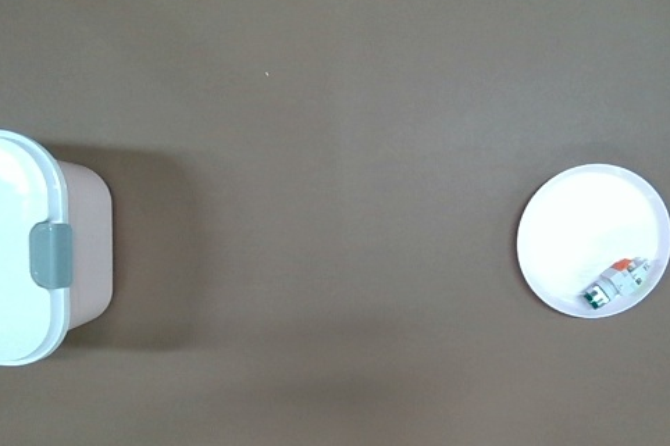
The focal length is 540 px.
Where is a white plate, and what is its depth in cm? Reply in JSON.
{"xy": [597, 214], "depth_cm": 65.1}
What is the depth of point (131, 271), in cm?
68.9
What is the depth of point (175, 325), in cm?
69.8
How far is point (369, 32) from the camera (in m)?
0.637
